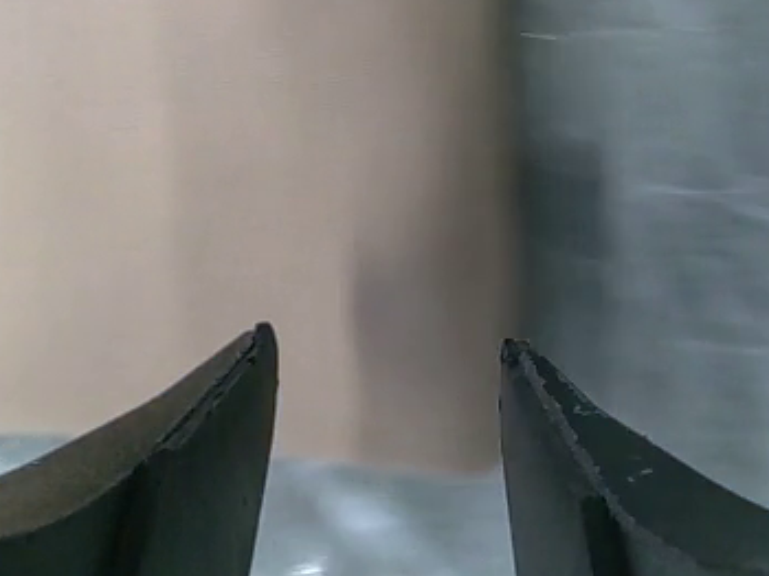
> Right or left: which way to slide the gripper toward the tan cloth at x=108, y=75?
left
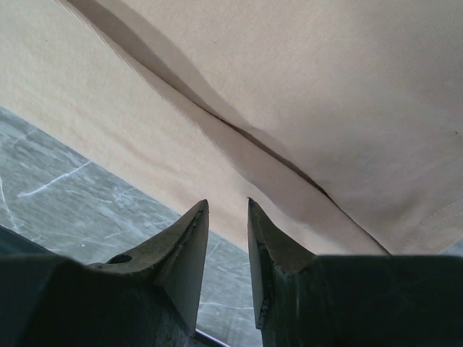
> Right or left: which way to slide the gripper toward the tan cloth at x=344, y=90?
right
